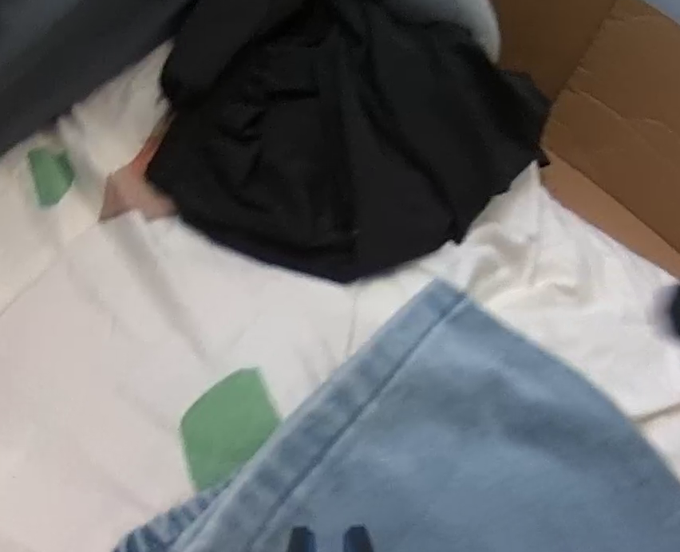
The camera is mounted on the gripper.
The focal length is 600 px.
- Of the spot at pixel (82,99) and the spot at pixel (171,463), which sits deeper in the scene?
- the spot at pixel (82,99)
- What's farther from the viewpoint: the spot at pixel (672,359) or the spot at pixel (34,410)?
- the spot at pixel (672,359)
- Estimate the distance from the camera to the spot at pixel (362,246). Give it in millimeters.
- 323 millimetres
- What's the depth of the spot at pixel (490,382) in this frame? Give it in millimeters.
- 244 millimetres
